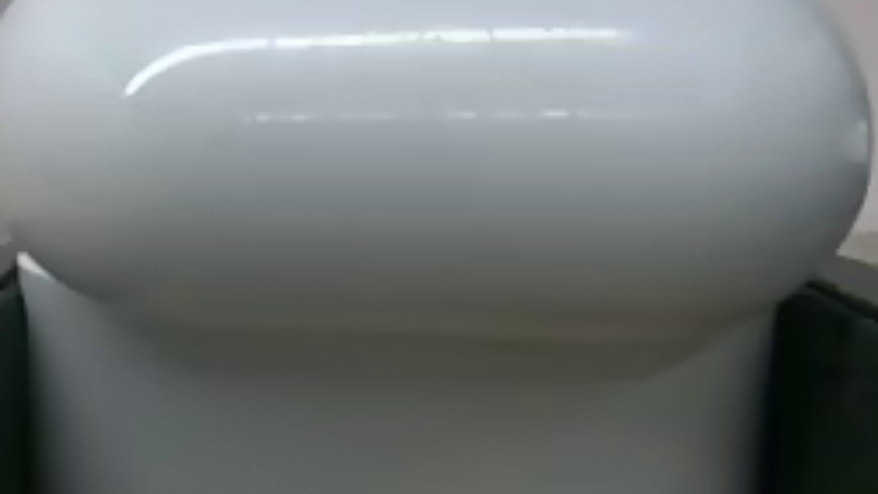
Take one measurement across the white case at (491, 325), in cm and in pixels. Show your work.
Physical size ≈ 4.6 cm
Endpoints: (30, 313), (771, 333)
Apparent size = √((771 - 30)² + (333 - 313)²) = 741 px
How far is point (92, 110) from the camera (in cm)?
7.5
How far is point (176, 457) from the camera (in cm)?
8.7
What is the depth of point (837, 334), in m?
0.080
